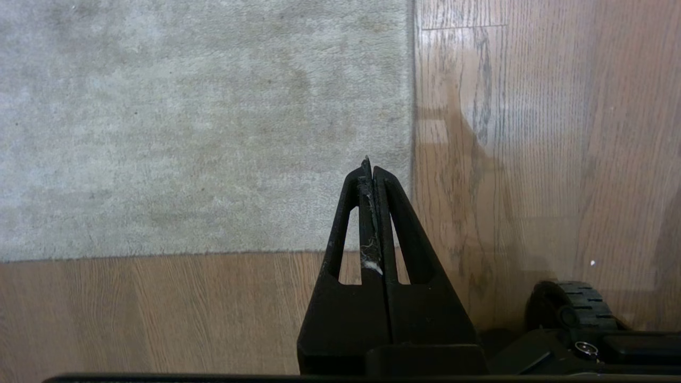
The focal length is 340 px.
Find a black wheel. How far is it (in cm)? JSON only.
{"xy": [566, 305], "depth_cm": 47.7}
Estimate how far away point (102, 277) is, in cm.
61.6
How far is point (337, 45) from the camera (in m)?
0.512
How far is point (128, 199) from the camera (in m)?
0.575
